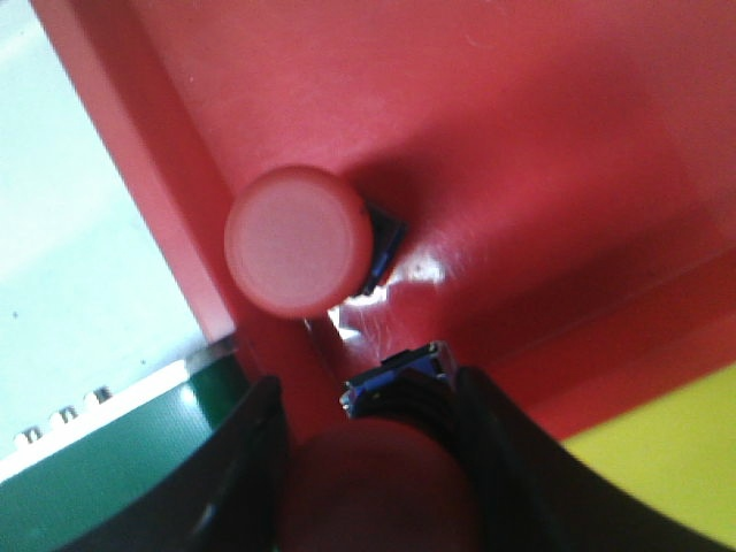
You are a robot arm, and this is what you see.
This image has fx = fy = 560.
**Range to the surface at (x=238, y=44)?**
8.6in

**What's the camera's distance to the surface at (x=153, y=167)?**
7.8in

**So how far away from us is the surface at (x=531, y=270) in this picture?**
8.0in

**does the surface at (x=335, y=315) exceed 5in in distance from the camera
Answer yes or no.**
yes

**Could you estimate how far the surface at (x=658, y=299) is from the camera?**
7.5in

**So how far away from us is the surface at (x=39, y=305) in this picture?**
9.5in

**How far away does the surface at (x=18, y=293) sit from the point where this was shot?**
9.6in

